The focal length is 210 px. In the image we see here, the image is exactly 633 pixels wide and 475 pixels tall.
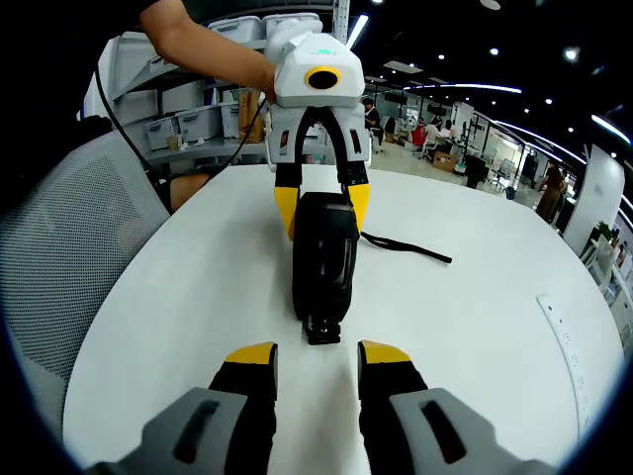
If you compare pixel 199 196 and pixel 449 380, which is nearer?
pixel 449 380

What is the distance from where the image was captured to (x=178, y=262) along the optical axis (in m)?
0.199

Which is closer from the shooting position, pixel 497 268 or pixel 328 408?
pixel 328 408

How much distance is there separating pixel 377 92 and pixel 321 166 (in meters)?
5.889

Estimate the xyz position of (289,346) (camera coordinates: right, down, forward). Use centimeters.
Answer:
(-2.3, 7.6, 14.1)

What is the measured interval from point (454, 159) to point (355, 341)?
509.7 cm

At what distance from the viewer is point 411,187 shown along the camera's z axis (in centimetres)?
43.4

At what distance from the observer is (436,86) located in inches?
157.77

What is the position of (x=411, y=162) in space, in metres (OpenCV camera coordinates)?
(1.917, -1.704, 3.869)

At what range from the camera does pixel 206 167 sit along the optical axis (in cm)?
134.0

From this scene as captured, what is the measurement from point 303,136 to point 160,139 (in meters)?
1.497

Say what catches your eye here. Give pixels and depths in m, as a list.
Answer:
- tape measure [325, 248]: 0.130 m

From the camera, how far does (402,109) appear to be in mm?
4667

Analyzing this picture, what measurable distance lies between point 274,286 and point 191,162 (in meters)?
1.877

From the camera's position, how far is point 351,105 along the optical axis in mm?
162

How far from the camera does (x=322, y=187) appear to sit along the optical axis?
383mm

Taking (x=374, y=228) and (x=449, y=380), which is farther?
(x=374, y=228)

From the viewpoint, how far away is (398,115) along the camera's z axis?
4788 mm
